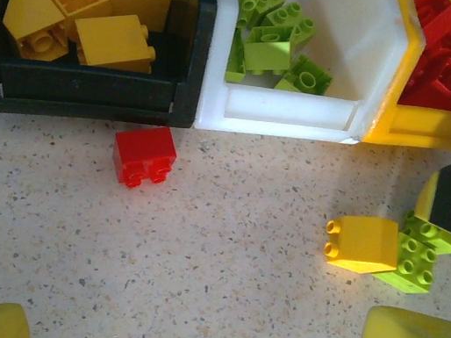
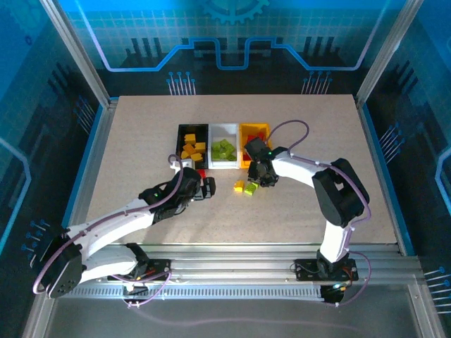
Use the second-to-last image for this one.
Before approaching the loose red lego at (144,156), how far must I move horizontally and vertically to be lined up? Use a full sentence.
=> To line the gripper up with the loose red lego at (144,156), it should move 2.8 centimeters left and 0.7 centimeters up.
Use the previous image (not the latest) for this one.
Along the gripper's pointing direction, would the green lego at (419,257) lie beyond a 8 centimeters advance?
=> yes
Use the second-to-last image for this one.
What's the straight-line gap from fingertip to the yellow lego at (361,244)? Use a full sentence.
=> Distance from the claw tips to the yellow lego at (361,244) is estimated at 16.8 centimeters.
